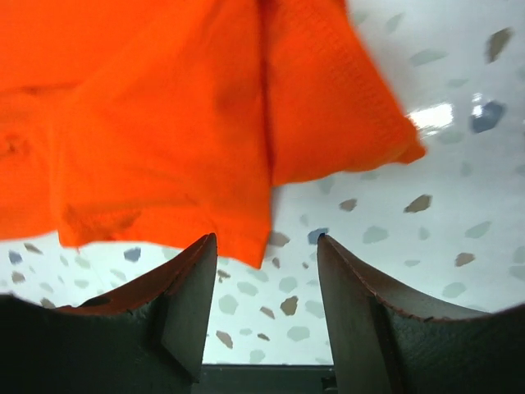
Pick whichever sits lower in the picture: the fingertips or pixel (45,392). Pixel (45,392) is lower in the picture.
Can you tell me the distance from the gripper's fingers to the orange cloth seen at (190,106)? Around 80 mm, I'd say.
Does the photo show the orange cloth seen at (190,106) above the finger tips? Yes.
